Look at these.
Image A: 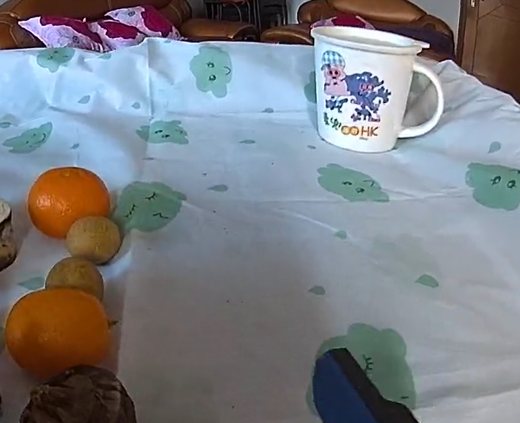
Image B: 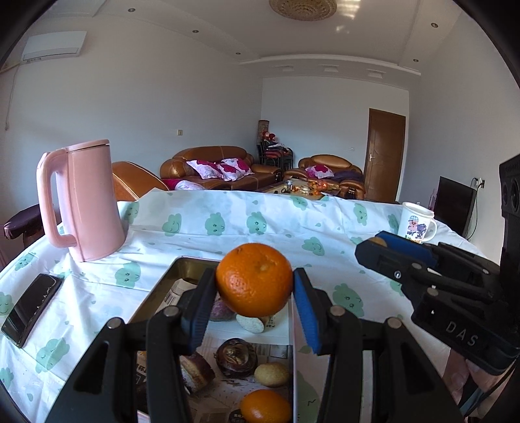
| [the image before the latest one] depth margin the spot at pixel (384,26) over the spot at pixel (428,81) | 318.0 centimetres |
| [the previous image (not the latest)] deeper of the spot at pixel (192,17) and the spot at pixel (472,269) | the spot at pixel (192,17) |
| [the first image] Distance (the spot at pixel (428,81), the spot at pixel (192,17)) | 396.4 centimetres |
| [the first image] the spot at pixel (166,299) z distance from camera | 20.7 centimetres |
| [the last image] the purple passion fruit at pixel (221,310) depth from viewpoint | 18.9 centimetres |
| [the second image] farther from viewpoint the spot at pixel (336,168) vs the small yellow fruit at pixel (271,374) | the spot at pixel (336,168) |
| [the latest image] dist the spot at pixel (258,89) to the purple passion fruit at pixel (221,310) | 519.7 centimetres |
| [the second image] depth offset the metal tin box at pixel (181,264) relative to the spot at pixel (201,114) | -267.4 centimetres |
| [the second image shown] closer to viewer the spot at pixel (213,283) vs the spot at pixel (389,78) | the spot at pixel (213,283) |
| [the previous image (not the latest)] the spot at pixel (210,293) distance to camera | 21.6 centimetres |
